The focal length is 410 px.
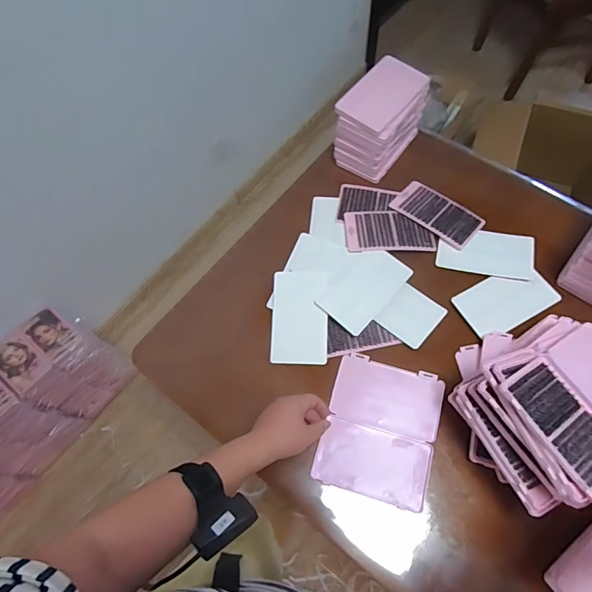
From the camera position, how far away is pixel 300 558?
1307 millimetres

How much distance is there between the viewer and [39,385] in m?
1.196

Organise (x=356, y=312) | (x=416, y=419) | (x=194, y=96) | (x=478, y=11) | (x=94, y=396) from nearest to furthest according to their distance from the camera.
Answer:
(x=416, y=419)
(x=356, y=312)
(x=94, y=396)
(x=194, y=96)
(x=478, y=11)

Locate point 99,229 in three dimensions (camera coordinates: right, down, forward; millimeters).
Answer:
(-665, -223, 1408)

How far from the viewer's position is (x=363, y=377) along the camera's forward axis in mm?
727

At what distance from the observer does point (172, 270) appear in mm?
1815

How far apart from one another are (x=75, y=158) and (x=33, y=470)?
1065 mm

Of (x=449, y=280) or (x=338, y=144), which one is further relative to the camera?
(x=338, y=144)

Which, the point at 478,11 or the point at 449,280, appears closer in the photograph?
the point at 449,280

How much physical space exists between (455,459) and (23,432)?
50.29 inches

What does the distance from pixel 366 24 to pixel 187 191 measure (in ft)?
3.941

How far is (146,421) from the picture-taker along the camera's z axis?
4.972ft

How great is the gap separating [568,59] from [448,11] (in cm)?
68.3

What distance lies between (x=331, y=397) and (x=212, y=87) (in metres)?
1.436

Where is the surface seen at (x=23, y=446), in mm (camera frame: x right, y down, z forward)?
(-876, 486, 1304)

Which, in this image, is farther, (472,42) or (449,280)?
(472,42)

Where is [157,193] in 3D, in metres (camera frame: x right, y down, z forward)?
(-0.518, -0.381, 1.567)

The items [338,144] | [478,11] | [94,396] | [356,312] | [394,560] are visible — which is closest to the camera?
[356,312]

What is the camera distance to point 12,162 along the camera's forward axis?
1.024 metres

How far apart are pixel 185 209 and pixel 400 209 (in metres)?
1.106

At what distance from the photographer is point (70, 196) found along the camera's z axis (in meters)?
1.244

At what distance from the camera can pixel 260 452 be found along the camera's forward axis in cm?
52.0

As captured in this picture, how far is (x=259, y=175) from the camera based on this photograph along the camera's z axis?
2024 mm
